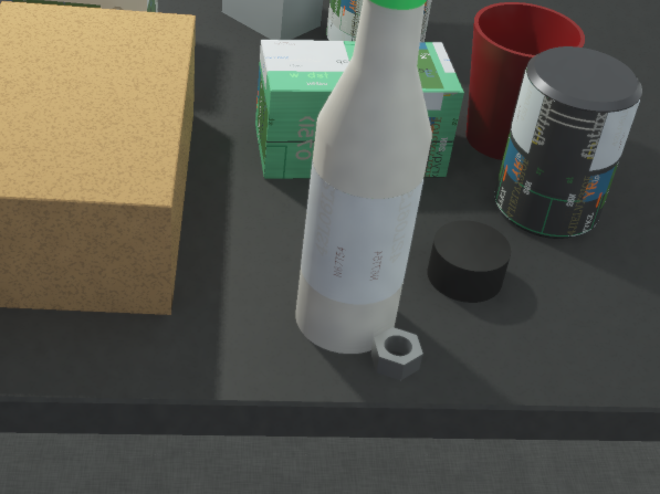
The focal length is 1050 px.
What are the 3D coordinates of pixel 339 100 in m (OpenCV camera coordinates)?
(0.005, -0.073, 0.519)

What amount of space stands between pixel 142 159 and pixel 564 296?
277mm

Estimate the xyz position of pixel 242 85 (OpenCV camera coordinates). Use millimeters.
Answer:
(-68, -125, 814)

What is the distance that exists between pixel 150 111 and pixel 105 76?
0.153ft

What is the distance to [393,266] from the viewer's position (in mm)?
573

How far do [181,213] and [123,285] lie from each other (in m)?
0.10

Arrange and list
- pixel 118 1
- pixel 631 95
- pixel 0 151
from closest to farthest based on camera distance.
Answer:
pixel 0 151, pixel 631 95, pixel 118 1

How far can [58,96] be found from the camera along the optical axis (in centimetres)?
63.1

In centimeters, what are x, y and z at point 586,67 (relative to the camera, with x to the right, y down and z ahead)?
(16.4, -11.4, 66.7)

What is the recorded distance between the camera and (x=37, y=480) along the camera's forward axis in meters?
1.60

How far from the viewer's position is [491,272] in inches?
25.10

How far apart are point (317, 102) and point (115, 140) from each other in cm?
14.9

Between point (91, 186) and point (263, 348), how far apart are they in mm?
134

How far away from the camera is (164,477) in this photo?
162.5cm

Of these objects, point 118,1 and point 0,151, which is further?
point 118,1

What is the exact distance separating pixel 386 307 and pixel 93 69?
0.24 meters

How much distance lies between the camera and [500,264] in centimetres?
64.1

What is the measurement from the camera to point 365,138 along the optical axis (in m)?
0.52

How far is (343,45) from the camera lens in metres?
0.73

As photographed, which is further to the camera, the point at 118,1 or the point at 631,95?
the point at 118,1

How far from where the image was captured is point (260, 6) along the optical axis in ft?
2.83

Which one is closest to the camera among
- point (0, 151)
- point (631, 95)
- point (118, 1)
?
point (0, 151)
